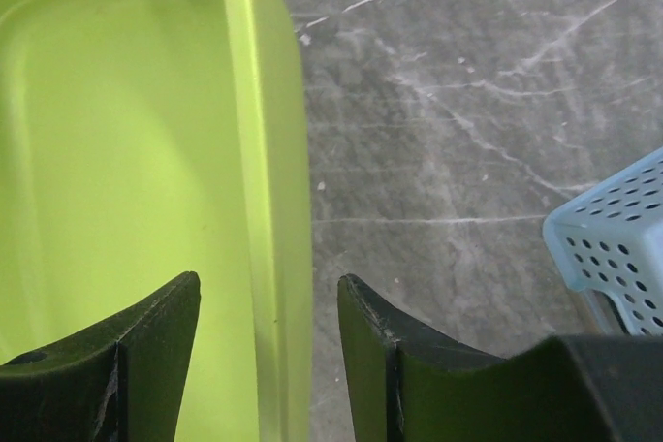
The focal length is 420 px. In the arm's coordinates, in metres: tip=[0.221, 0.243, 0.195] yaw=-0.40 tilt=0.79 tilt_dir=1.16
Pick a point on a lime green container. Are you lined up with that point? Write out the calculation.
Lime green container: pixel (87, 123)
Going straight down, the gripper lands at: (268, 283)
Error right in the picture ≈ -0.117 m
Error up in the picture ≈ 0.077 m
Picture right, in the arm's axes = (cos(yaw), sin(yaw)) = (cos(-0.40), sin(-0.40)) = (0.921, -0.389)
Picture up, in the arm's axes = (-sin(yaw), cos(yaw)) = (0.389, 0.921)
Move = error right × picture right + error up × picture up = -0.117 × (0.921, -0.389) + 0.077 × (0.389, 0.921) = (-0.078, 0.116) m
Goal = tip + move = (0.221, 0.243) + (-0.078, 0.116) = (0.143, 0.359) m
Distance to move = √((-0.078)² + 0.116²) = 0.140 m
Lined up (within 0.02 m)? 0.140 ≥ 0.02, so no
